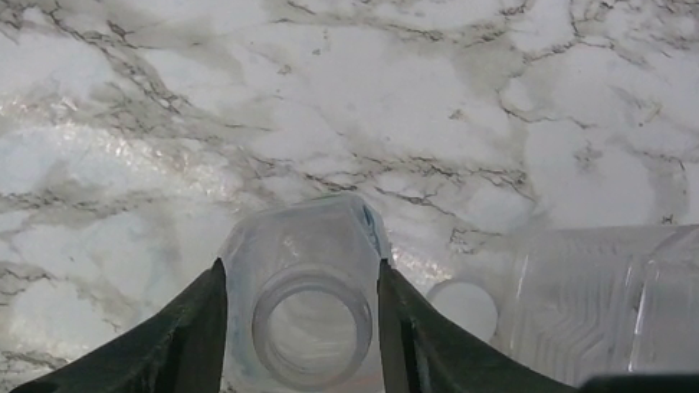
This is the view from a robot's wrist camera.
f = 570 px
Q1. Horizontally speaking, is the bottle at (563, 285) right of the tool tip?
A. No B. Yes
A1. B. Yes

Q2. How far forward must the end effector still travel before its fingertips draw even with the bottle at (563, 285)?
A. 4.8 inches B. 3.3 inches
A2. B. 3.3 inches

